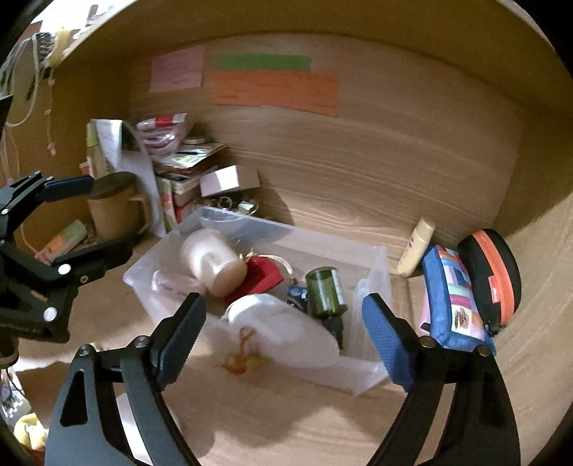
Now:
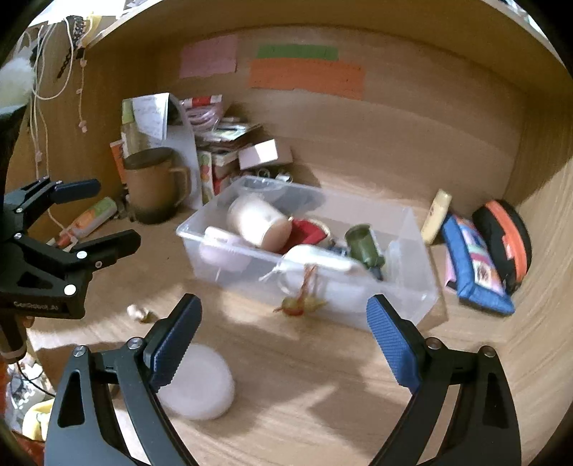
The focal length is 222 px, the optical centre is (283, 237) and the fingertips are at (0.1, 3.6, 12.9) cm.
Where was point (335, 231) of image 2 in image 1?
[299, 266]
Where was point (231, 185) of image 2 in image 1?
[192, 214]
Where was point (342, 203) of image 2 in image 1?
[306, 238]
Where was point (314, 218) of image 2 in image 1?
[275, 253]
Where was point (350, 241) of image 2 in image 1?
[310, 283]
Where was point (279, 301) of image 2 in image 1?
[224, 355]
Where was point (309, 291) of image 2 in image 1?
[253, 349]
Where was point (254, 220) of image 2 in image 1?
[205, 261]
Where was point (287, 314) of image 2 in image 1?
[229, 371]
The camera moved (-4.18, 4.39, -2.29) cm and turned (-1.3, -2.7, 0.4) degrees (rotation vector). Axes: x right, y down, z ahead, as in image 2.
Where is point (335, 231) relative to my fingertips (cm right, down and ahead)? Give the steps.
Match in image 1: (299, 266)
Lens distortion: small
Without the rotation = (299, 266) rotated by (1.3, 2.7, -0.4) degrees = (310, 261)
Parallax in y = 261 - 231 = 30 px
Pixels from centre = 261 - 237 = 24 px
Depth = (focal length * move down - pixels from centre * move ahead) / parallax = (222 * 4.39 - 24 * (-2.29)) / 30 = (974.58 - (-54.96)) / 30 = 1029.54 / 30 = 34.3 cm
Right of the camera: about 8.2 cm
Down from the camera: about -1.0 cm
Offset = (right, down, depth) - fingertips = (8.2, -1.0, 34.3) - (0.1, 3.6, 12.9) = (8.1, -4.6, 21.4) cm
Would the fingertips close on that exact spot? no
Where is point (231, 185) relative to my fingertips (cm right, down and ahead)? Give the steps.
Match in image 1: (192, 214)
Lens distortion: too large to triangulate
Depth: about 30.2 cm
Right of the camera: about -7.3 cm
Down from the camera: about -7.4 cm
Offset = (right, down, depth) - fingertips = (-7.3, -7.4, 30.2) - (0.1, 3.6, 12.9) = (-7.4, -11.0, 17.3) cm
Would the fingertips close on that exact spot? no
